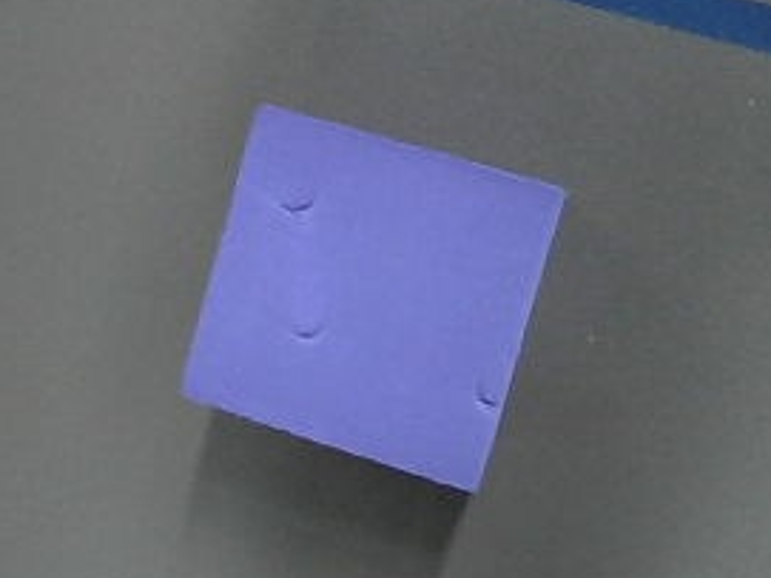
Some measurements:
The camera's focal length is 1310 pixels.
Teleop here, how wide is the purple block at <376, 271> so I can set the jaws? Answer in inches. Just the number.
Answer:
2.4
